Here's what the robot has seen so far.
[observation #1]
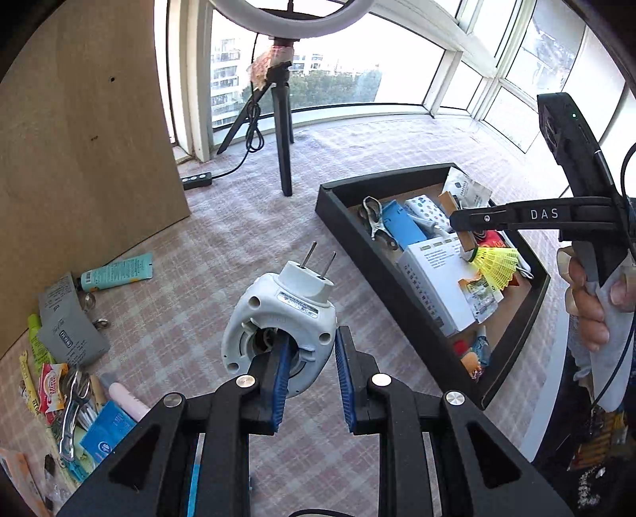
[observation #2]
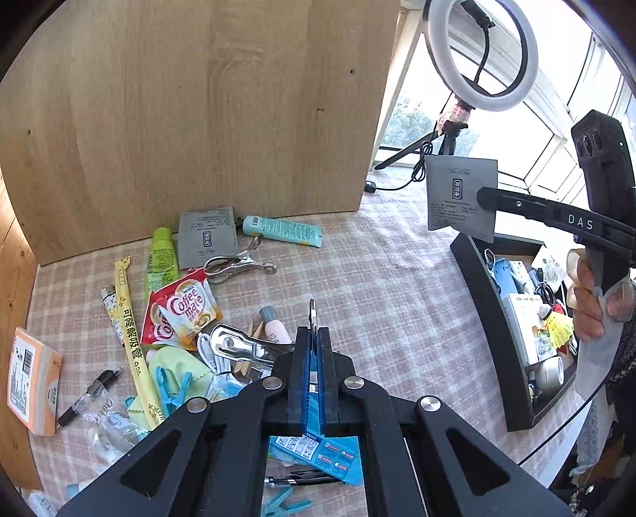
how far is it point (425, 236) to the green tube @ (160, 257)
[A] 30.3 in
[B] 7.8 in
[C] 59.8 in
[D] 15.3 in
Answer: D
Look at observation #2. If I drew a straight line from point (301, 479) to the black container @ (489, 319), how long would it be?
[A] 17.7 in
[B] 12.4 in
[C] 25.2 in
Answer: B
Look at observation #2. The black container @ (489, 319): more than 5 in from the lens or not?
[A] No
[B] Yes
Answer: B
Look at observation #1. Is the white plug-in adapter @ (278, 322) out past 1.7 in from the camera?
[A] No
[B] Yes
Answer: B
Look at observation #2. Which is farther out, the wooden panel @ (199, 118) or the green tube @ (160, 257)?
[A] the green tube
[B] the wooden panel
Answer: A
